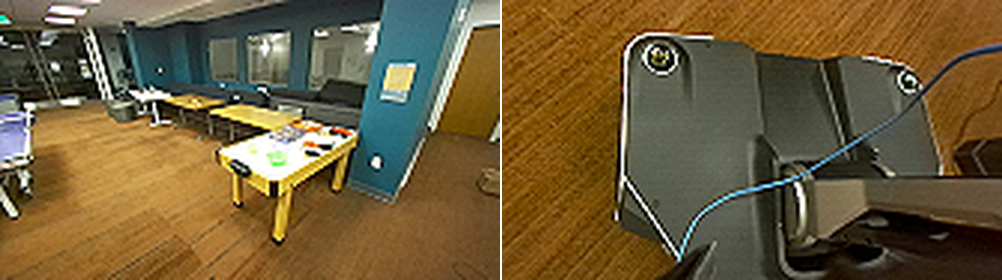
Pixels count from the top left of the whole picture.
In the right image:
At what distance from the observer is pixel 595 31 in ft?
2.30

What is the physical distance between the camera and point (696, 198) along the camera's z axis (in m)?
0.41

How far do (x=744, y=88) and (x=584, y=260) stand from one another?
0.56 meters

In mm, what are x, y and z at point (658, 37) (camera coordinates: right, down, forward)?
(-155, -170, 447)

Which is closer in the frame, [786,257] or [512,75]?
[786,257]

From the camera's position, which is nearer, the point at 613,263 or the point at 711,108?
the point at 711,108

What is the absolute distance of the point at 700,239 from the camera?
1.287 ft

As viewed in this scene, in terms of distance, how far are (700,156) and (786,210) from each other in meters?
0.16

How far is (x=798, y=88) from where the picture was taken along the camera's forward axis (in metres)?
0.57

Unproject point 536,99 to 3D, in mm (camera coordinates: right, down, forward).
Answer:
(-513, -96, 641)

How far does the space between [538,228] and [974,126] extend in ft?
4.80

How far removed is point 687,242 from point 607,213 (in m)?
0.38

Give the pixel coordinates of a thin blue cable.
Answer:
(842, 150)

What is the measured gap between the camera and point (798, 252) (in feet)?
1.39

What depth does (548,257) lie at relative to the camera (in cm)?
61.0

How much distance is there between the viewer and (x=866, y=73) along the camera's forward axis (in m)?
0.60

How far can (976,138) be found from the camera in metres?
1.03

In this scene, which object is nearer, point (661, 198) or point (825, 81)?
point (661, 198)
